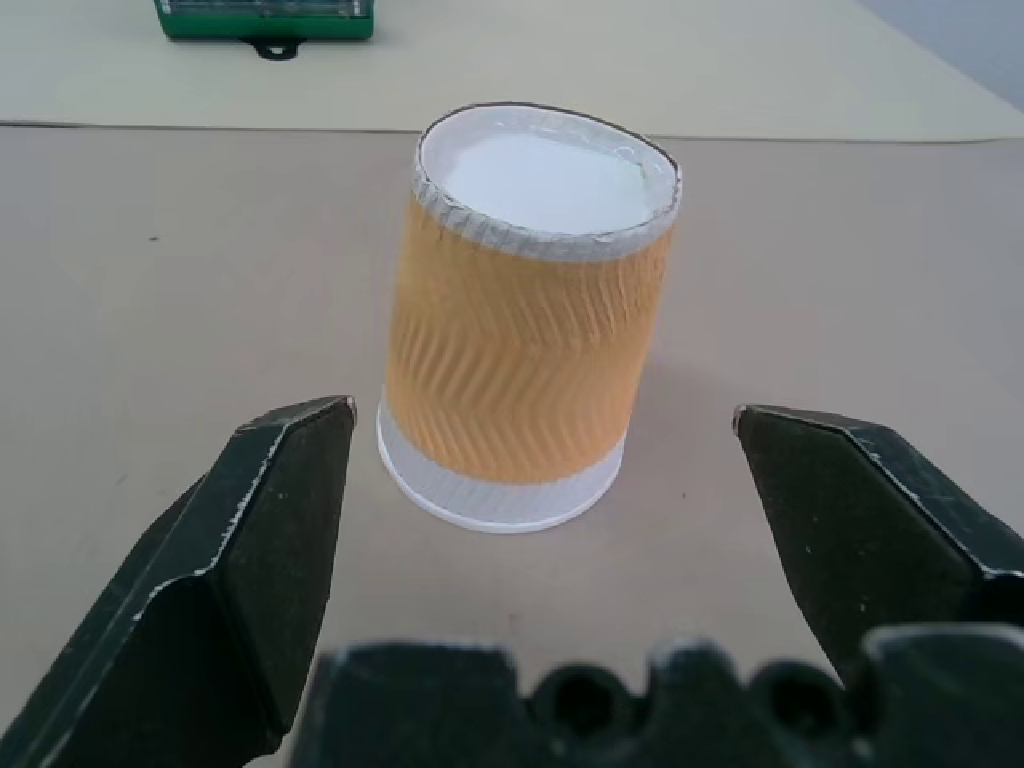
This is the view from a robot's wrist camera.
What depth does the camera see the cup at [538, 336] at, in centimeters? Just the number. 14.2
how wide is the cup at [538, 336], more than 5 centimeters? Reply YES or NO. YES
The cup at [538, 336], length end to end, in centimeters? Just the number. 11.4
